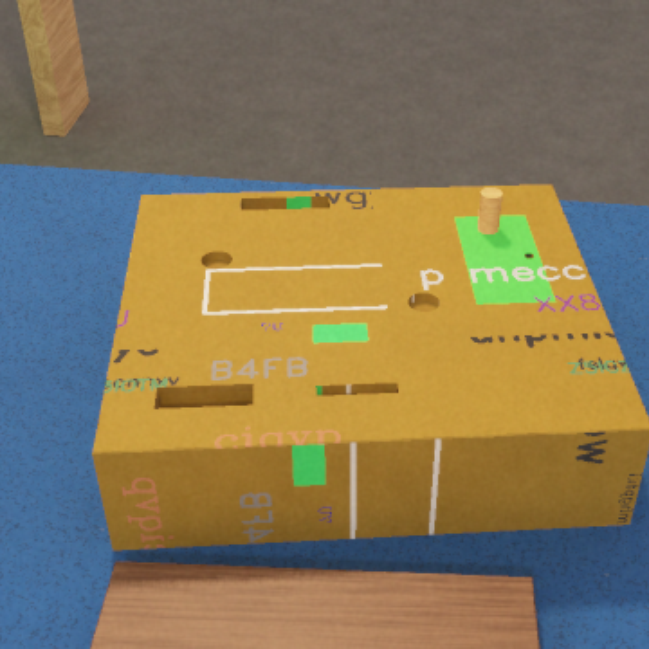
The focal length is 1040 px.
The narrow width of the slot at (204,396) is 1 cm.
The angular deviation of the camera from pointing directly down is 52°.
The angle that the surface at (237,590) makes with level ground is 0°.
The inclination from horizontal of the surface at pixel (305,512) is 90°.
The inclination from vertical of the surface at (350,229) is 90°.
